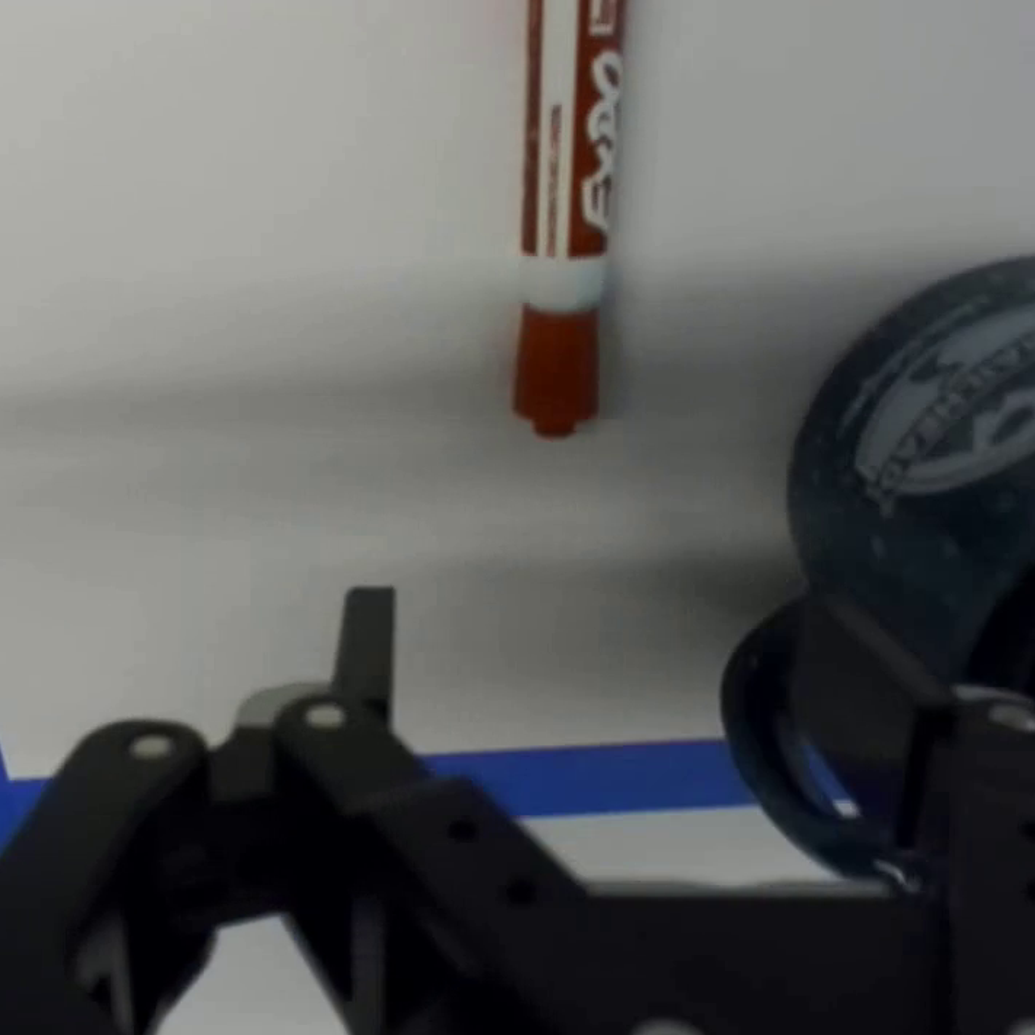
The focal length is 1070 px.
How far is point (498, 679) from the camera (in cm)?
27.3
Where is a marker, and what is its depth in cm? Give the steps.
Position in the image: (568, 383)
Edge pixels: (524, 216), (611, 220)
Size in pixels = √((611 - 524)² + (220 - 216)²) = 87 px
Physical size ≈ 1.7 cm
Distance from the camera = focal length × physical size / size in pixels = 1070 × 1.7 / 87 = 20.9 cm
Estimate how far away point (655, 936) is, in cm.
8.7
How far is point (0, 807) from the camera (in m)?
0.288
